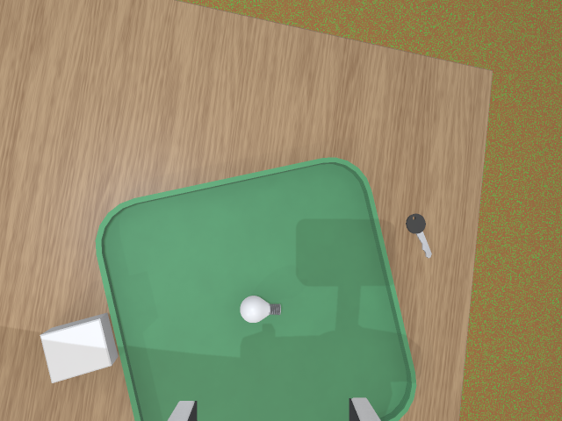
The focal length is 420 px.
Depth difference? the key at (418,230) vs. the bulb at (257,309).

6.5 cm.

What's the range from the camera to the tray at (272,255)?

45.5 cm.

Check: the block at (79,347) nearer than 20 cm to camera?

No.

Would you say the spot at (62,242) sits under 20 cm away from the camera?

No.

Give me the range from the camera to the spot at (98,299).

42.4 cm.

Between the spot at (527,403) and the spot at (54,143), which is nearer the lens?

The spot at (54,143).

